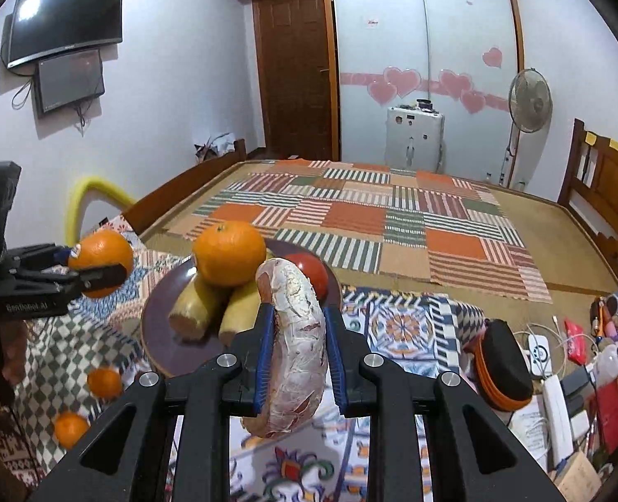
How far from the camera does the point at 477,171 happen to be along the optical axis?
1.674 m

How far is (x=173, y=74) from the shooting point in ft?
4.331

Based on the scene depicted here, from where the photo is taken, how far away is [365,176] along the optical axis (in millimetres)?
1061

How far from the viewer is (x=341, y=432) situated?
0.483 ft

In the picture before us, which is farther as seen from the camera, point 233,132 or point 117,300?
point 233,132

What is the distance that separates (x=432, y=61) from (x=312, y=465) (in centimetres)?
216.3

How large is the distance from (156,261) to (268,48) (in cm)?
278.4

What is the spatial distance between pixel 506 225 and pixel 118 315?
108.0cm

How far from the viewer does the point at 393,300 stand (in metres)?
0.251

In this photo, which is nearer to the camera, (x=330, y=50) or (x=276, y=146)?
(x=330, y=50)

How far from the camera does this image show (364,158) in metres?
1.971

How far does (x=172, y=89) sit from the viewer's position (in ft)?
4.443

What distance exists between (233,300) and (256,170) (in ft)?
3.612

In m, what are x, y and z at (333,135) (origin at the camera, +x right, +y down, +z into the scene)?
(0.203, -0.919, 1.891)

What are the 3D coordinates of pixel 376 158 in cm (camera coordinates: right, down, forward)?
(55.6, -74.6, 194.3)

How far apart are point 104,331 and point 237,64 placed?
2720mm

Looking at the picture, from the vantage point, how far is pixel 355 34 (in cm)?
139.6

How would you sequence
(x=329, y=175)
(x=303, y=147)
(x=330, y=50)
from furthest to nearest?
(x=303, y=147) > (x=330, y=50) > (x=329, y=175)

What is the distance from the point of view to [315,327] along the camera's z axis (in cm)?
11.0

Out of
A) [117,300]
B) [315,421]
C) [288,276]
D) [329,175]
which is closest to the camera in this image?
[288,276]

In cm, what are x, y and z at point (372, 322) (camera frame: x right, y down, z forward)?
(6.0, 6.7, 23.1)

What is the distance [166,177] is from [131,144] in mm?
392

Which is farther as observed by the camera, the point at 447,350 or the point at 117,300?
the point at 117,300
